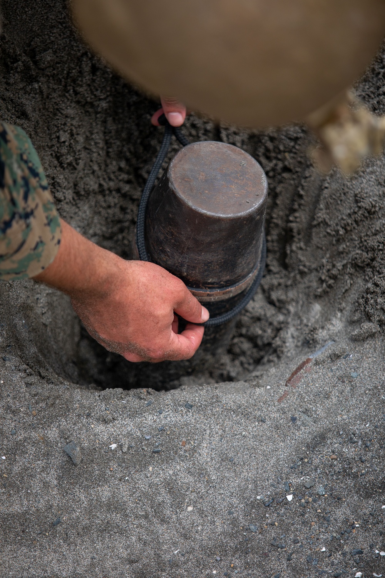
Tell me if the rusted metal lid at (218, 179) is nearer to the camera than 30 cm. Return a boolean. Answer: False
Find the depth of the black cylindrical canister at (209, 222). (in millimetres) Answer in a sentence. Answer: The black cylindrical canister at (209, 222) is at a depth of 522 mm.
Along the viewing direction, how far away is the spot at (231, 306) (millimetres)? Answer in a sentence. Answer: From the viewpoint of this photo, the spot at (231, 306) is 651 mm away.
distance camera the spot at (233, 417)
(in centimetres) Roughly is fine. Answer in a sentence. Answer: In this image, the depth of the spot at (233, 417) is roughly 56 cm.
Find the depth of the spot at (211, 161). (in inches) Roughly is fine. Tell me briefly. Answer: The spot at (211, 161) is at a depth of 22 in.
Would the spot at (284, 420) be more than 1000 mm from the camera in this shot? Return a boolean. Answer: False
